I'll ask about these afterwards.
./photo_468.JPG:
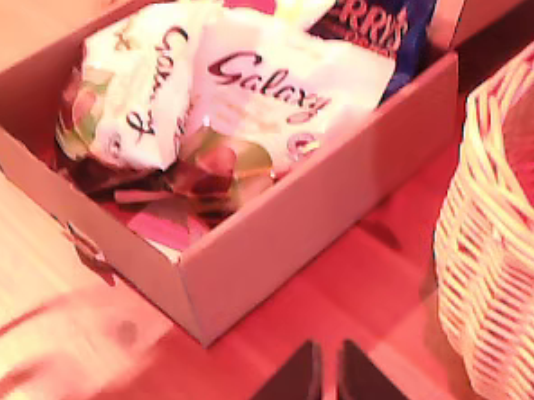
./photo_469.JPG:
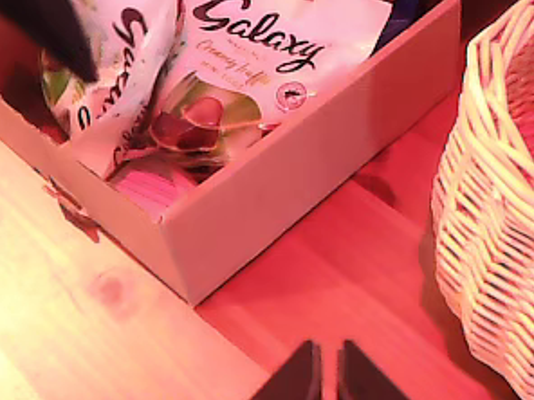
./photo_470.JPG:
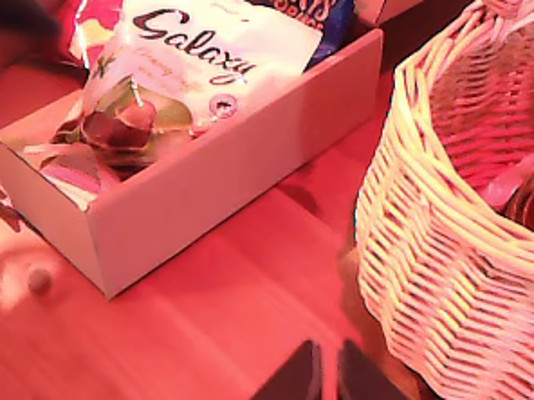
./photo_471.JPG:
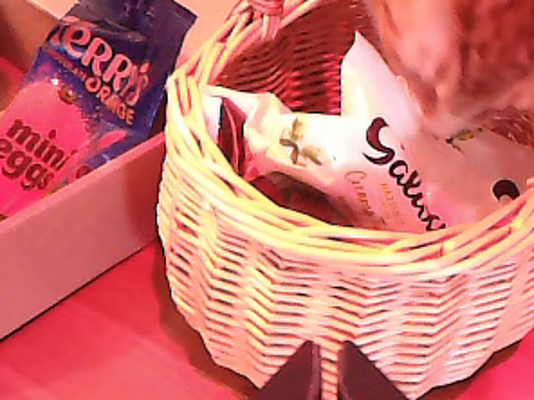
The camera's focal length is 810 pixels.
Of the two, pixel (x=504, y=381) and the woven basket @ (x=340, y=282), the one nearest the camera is the woven basket @ (x=340, y=282).
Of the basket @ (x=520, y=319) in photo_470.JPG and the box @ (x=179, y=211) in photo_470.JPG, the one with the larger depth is the box.
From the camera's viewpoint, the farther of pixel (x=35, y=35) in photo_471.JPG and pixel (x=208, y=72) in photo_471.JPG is pixel (x=35, y=35) in photo_471.JPG.
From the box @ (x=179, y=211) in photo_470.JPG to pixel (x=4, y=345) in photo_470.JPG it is 10.2 cm.
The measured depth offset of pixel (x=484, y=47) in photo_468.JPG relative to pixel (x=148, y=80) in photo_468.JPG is 9.8 cm.
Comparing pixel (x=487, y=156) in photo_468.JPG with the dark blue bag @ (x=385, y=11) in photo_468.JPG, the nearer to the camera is pixel (x=487, y=156) in photo_468.JPG.
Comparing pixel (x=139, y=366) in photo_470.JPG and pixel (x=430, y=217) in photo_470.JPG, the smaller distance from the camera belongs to pixel (x=430, y=217) in photo_470.JPG.
